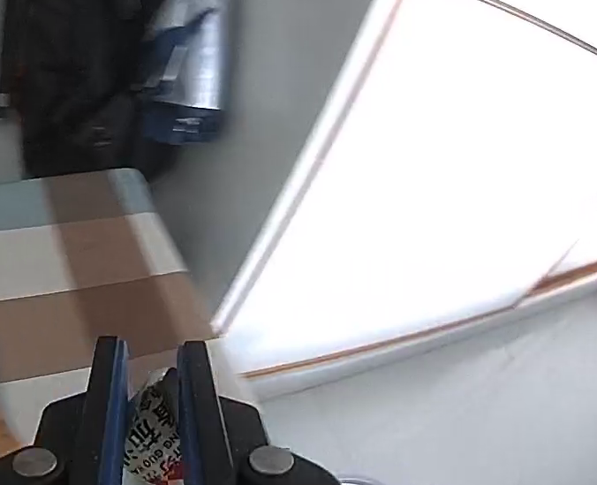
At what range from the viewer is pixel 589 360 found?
1.321 m

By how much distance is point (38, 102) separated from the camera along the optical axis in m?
0.476

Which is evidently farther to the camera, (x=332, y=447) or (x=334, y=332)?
(x=332, y=447)

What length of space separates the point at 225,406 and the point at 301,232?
411mm

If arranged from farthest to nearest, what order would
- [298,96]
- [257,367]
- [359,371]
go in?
[359,371]
[257,367]
[298,96]

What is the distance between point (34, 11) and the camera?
42.3 cm

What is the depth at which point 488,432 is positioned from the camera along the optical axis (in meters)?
1.000

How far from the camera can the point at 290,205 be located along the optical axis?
0.459 m

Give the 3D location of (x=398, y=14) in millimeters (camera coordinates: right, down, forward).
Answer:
(76, -152, 349)

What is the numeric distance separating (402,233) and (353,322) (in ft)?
0.618

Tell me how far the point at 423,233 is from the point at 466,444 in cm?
53.8

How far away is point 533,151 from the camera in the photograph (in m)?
0.609

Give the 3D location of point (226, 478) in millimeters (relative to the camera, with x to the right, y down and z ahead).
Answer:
(-9, 36, 78)

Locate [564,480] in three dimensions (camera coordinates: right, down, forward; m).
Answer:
(0.609, 0.494, 0.999)

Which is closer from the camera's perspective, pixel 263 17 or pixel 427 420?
pixel 263 17

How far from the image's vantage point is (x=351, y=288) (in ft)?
2.129

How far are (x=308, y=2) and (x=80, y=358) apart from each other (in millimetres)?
302

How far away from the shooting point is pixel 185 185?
58.2 centimetres

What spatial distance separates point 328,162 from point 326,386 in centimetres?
56.4

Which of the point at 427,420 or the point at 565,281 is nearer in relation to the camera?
the point at 427,420

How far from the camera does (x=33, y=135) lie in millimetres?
502

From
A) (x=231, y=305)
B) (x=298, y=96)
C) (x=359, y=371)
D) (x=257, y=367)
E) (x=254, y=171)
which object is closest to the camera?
(x=298, y=96)

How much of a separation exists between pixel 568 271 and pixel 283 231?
43.25 inches
